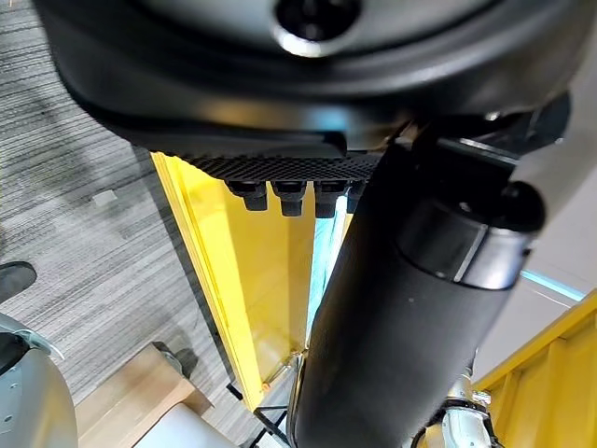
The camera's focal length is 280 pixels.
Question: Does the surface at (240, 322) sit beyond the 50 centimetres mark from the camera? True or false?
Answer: true

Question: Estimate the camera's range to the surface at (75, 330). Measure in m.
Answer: about 0.693 metres

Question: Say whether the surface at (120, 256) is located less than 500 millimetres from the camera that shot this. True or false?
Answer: false

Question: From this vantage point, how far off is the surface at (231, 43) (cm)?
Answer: about 4.1 centimetres

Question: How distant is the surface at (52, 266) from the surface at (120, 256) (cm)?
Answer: about 13.2 centimetres

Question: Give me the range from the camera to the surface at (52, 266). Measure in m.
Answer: about 0.599 metres

